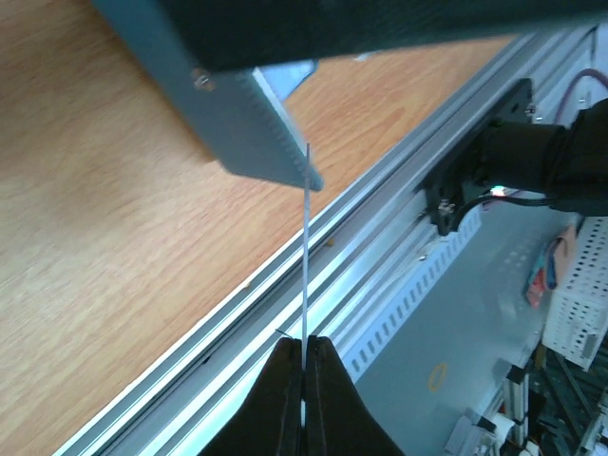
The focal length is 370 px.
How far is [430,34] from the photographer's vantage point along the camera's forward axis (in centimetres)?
5.3

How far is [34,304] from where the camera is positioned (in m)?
0.158

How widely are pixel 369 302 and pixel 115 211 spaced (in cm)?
21.4

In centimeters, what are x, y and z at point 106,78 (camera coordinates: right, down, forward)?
(-8.0, -6.1, 15.3)

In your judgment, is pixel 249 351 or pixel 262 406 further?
pixel 249 351

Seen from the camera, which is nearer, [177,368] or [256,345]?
[177,368]

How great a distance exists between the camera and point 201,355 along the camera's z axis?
0.231 m

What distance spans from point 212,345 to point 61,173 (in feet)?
0.443

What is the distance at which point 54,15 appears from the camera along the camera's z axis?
0.450ft

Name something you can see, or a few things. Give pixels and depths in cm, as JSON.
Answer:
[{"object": "card holder", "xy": [249, 125], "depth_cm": 13.1}]

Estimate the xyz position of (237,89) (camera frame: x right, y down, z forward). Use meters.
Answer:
(-0.020, -0.043, 0.117)

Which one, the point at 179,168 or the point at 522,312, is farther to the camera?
the point at 522,312

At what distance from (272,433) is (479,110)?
1.215 feet

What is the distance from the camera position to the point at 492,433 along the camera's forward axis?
557 mm

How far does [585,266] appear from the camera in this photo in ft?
2.129

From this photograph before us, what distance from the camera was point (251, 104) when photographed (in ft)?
0.390

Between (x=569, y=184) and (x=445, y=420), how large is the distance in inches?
14.40

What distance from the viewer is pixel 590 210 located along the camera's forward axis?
291mm
